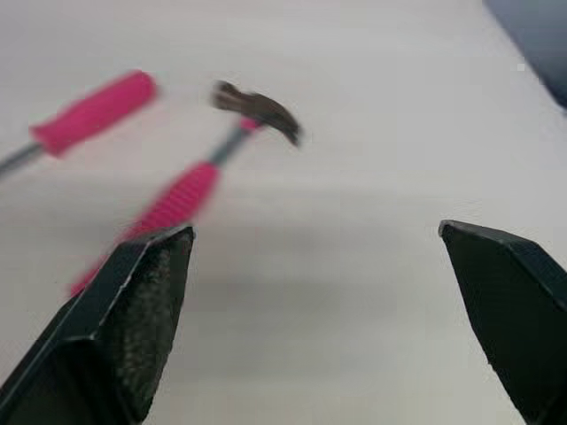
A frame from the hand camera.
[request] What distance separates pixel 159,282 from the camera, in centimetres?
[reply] 7.4 centimetres
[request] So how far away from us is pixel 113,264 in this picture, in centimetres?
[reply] 6.6 centimetres
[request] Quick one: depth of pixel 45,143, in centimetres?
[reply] 20.5 centimetres
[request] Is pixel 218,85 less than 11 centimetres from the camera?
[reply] No
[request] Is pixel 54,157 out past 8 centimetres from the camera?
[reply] Yes
